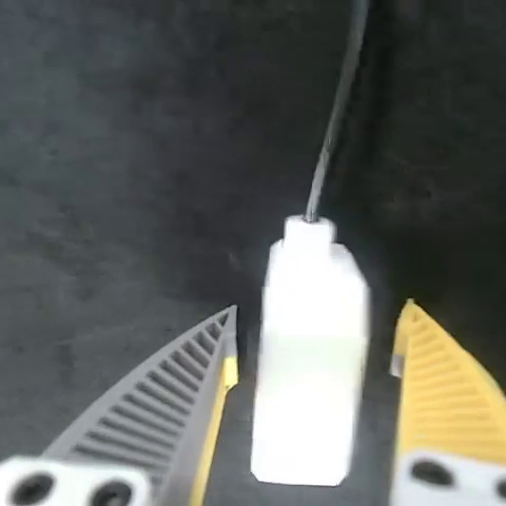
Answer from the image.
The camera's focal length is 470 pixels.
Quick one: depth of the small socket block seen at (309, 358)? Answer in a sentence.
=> The small socket block seen at (309, 358) sits 11.3 centimetres from the camera.
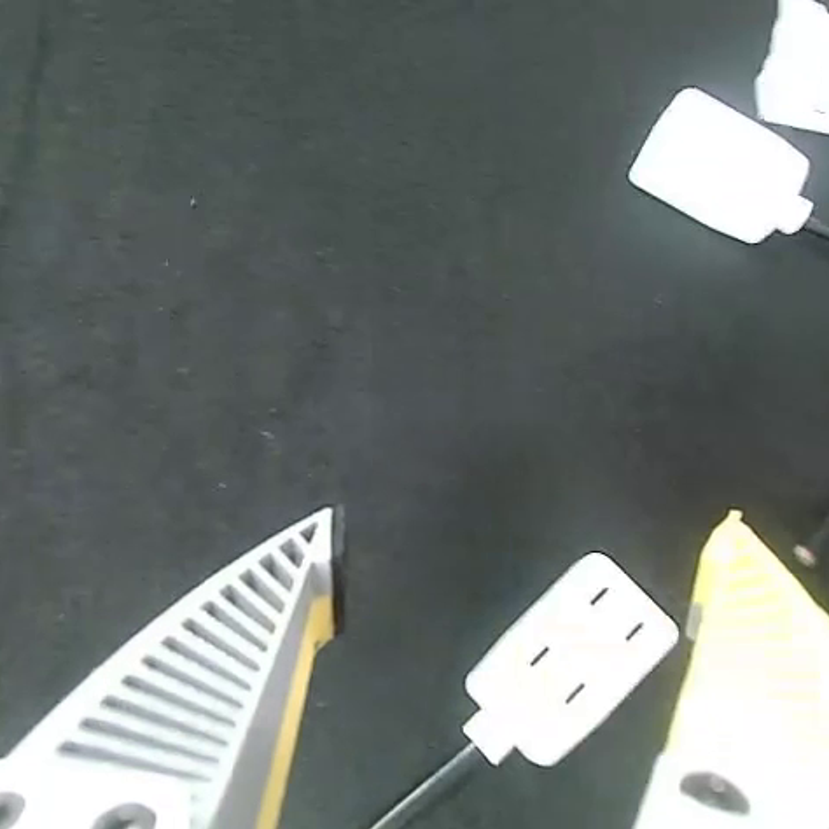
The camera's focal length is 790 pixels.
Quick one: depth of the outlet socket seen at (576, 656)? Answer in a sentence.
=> The outlet socket seen at (576, 656) sits 22.8 centimetres from the camera.
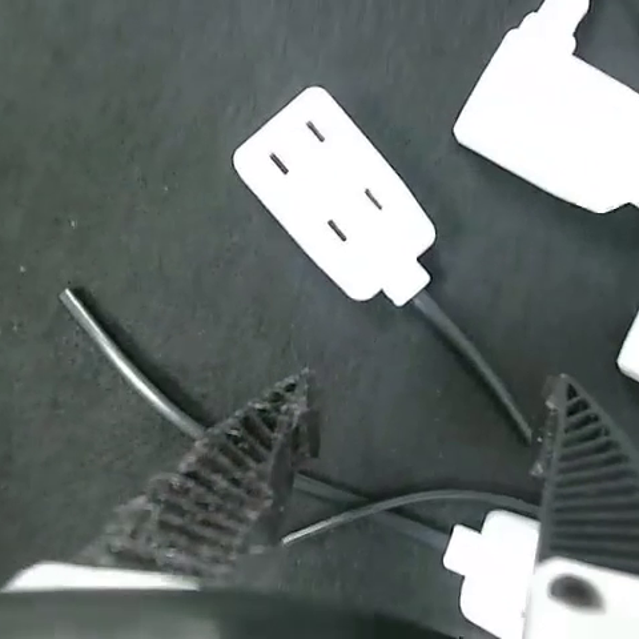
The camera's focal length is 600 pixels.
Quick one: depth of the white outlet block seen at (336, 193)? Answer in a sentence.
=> The white outlet block seen at (336, 193) sits 14.8 centimetres from the camera.
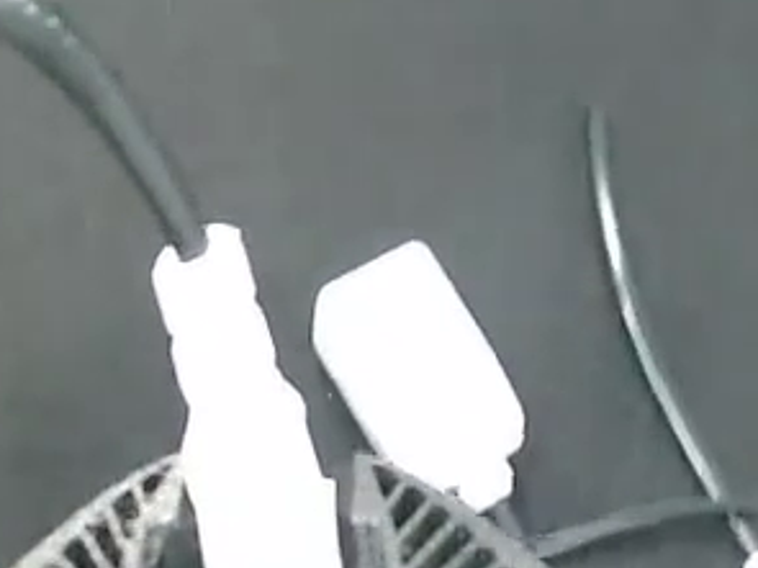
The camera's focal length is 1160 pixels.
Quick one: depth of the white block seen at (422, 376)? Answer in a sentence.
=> The white block seen at (422, 376) sits 24.7 centimetres from the camera.
